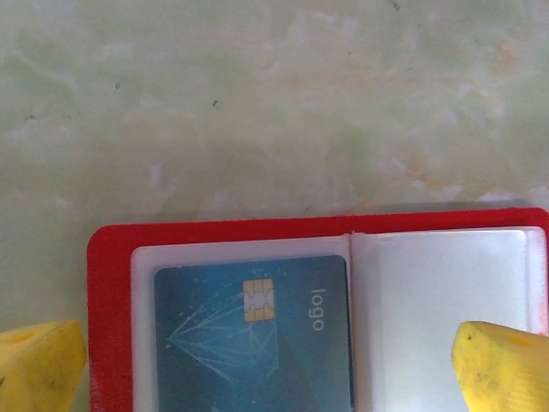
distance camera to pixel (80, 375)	91 mm.
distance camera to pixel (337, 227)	117 mm.
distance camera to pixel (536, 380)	66 mm.
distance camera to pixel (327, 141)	124 mm.
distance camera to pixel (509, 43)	151 mm.
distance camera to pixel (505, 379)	74 mm.
